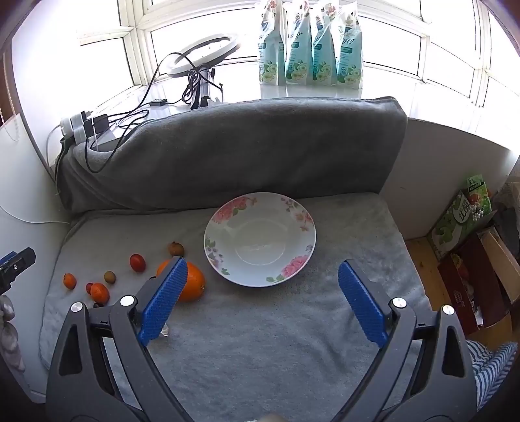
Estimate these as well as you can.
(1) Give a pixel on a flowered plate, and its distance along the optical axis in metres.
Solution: <260, 208>, 0.372 meters
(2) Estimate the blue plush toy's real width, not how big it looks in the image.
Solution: not in this picture
